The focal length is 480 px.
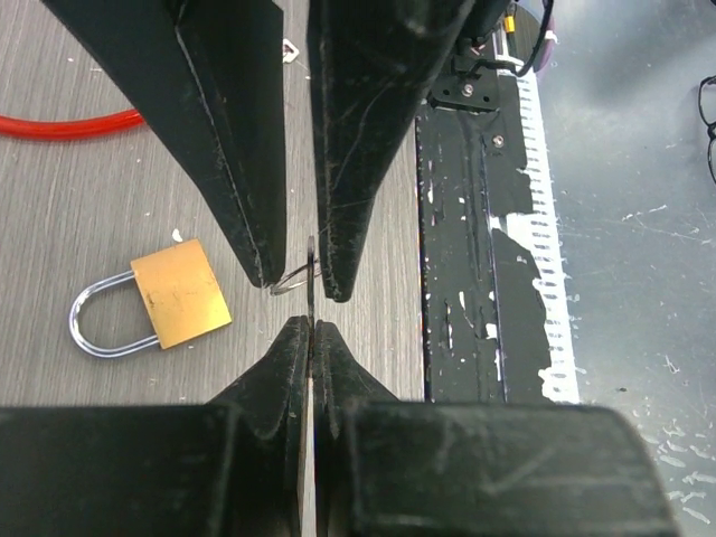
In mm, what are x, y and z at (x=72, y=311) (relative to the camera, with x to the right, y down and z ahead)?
(-188, 28, 302)

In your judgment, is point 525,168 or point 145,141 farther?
point 525,168

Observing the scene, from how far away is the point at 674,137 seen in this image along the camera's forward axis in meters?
0.522

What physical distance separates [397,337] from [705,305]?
0.300 meters

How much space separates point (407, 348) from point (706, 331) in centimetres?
28.5

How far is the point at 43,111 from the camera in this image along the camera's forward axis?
1.133ft

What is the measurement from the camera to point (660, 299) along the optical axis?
0.453 meters

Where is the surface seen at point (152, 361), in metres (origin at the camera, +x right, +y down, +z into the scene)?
(-0.140, 0.064, 0.317)

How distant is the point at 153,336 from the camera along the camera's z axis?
317 mm

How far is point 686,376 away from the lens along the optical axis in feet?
1.428

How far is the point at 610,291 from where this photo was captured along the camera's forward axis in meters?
0.440

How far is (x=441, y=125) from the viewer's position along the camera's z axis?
446 millimetres

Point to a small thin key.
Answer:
[310,262]

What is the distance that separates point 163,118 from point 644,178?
52.5 centimetres

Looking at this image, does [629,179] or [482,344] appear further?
[629,179]

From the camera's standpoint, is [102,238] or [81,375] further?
[102,238]

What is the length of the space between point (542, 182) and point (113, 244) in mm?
369

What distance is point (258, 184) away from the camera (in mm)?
95
